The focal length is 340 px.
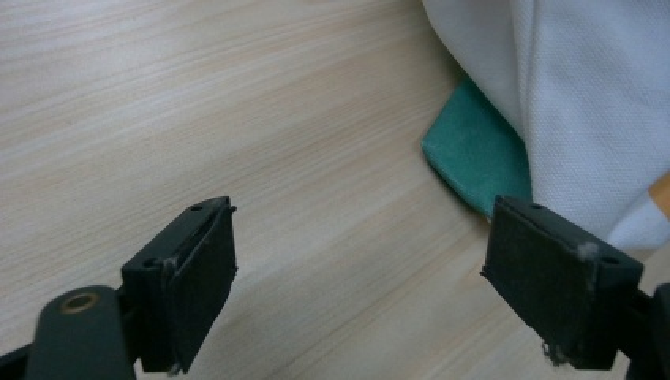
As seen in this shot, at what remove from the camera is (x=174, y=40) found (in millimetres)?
177

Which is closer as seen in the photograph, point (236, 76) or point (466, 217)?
point (466, 217)

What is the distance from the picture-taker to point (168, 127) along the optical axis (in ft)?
0.49

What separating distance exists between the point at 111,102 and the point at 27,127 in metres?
0.03

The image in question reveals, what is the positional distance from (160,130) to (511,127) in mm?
163

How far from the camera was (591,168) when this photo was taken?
0.390 ft

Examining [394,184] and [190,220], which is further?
[394,184]

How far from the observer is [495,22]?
0.15 metres

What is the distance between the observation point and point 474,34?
0.516 feet

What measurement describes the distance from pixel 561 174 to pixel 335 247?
8.6cm

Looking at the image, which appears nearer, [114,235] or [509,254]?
[509,254]

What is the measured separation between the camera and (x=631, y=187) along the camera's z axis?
118mm

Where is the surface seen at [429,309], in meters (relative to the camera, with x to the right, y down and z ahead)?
(0.034, 0.043, 0.125)

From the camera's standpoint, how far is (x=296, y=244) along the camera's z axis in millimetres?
131

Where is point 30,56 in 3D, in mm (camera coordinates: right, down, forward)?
(-143, -63, 160)

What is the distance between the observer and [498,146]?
0.525 feet
